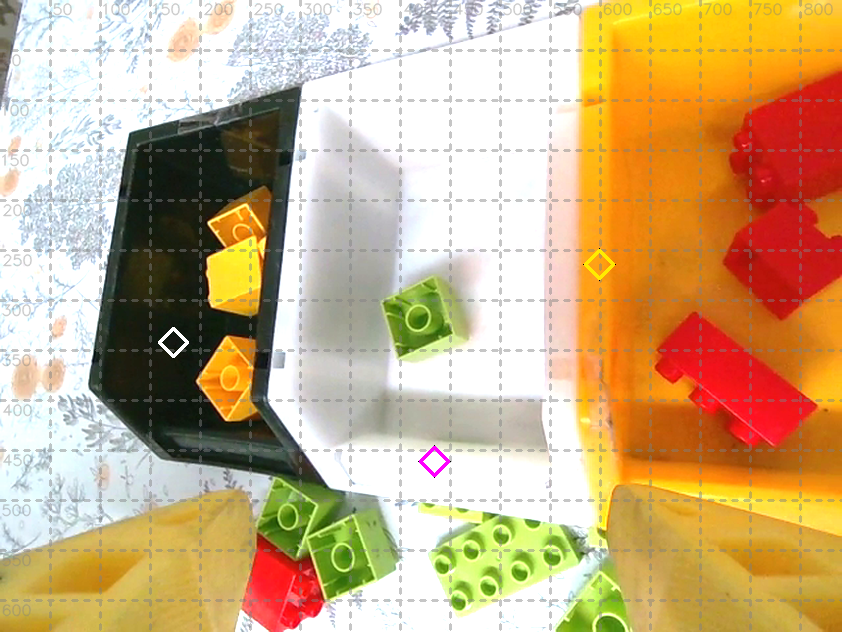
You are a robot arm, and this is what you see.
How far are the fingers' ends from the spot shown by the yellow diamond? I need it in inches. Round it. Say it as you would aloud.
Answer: four inches
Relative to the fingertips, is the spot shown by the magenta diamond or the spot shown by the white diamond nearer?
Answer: the spot shown by the magenta diamond
